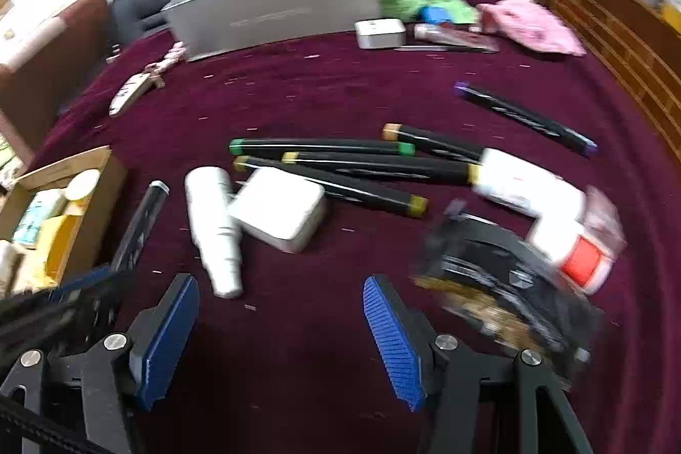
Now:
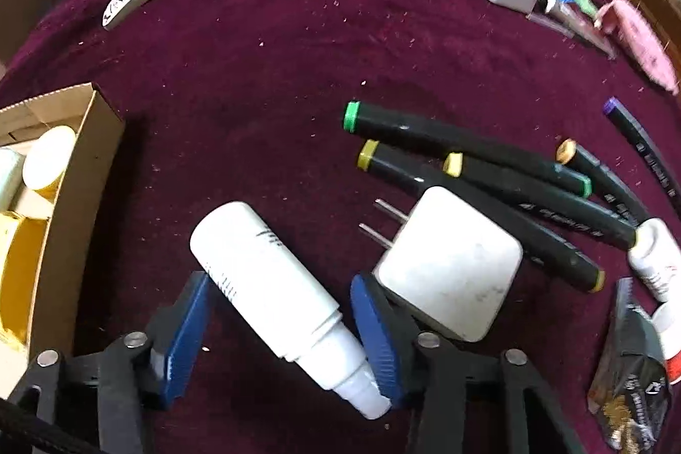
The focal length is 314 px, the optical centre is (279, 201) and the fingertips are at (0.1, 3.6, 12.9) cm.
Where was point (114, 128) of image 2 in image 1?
[121, 172]
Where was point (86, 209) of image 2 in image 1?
[103, 213]
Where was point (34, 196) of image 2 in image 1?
[73, 207]
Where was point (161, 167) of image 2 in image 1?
[146, 191]
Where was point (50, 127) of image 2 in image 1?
[81, 172]
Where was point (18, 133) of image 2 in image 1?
[58, 181]
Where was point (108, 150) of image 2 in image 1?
[118, 183]
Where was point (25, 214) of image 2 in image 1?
[68, 214]
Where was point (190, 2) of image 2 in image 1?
[166, 94]
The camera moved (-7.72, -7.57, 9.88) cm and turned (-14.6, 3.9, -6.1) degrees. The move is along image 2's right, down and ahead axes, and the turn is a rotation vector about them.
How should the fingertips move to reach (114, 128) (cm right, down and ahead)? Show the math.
In image 1: (121, 172)
Lens distortion: large, but it mostly cancels out here
Without the rotation = (121, 172) rotated by (14.6, -3.9, 6.1) degrees = (90, 64)
Shift in y = 64 − 128 = -64 px
Pixels from centre = 64 − 201 = -137 px
Depth = (focal length × move down − pixels from centre × move ahead) ÷ shift = (314 × (-7.57) − (-137) × 9.88) ÷ (-64) = (-2376.98 − (-1353.56)) ÷ (-64) = -1023.42 ÷ (-64) = 16.0 cm
Right of the camera ≈ -9.5 cm
Down from the camera ≈ -4.3 cm
From the fingertips = (right, down, depth) − fingertips = (-9.5, -4.3, 16.0) − (0.1, 3.6, 12.9) = (-9.6, -7.9, 3.1) cm
Between the fingers? no
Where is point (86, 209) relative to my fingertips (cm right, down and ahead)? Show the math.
In image 1: (103, 213)
Lens distortion: large, but it mostly cancels out here
Without the rotation = (103, 213) rotated by (14.6, -3.9, 6.1) degrees = (72, 109)
Shift in y = 109 − 209 = -100 px
Pixels from centre = 109 − 201 = -92 px
Depth = (focal length × move down − pixels from centre × move ahead) ÷ shift = (314 × (-7.57) − (-92) × 9.88) ÷ (-100) = (-2376.98 − (-908.96)) ÷ (-100) = -1468.02 ÷ (-100) = 14.7 cm
Right of the camera ≈ -10.5 cm
Down from the camera ≈ 0.5 cm
From the fingertips = (right, down, depth) − fingertips = (-10.5, 0.5, 14.7) − (0.1, 3.6, 12.9) = (-10.6, -3.1, 1.8) cm
Between the fingers? no
